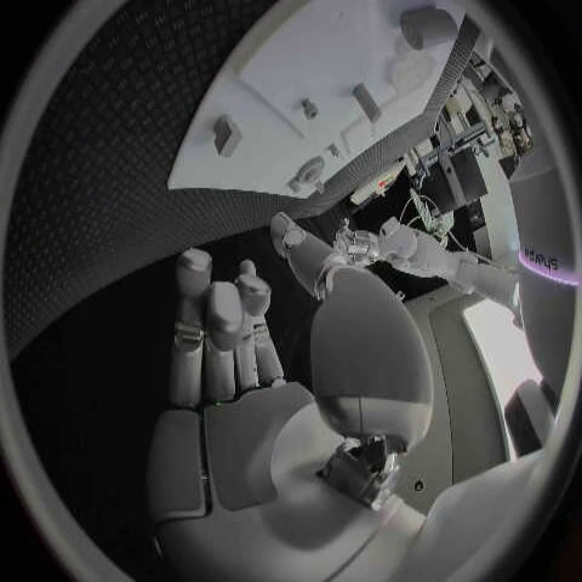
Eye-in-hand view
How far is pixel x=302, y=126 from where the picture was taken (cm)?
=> 15.2
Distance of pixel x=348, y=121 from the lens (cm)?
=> 19.1
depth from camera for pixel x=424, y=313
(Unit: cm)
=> 189.0
